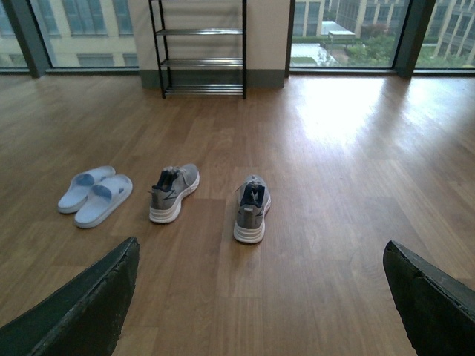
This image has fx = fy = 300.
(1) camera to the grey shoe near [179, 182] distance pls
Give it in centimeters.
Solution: Somewhere near 88.6 cm.
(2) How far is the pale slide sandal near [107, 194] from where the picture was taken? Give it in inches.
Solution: 35.6 in or so.
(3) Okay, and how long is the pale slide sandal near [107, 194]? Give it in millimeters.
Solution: 224 mm end to end.
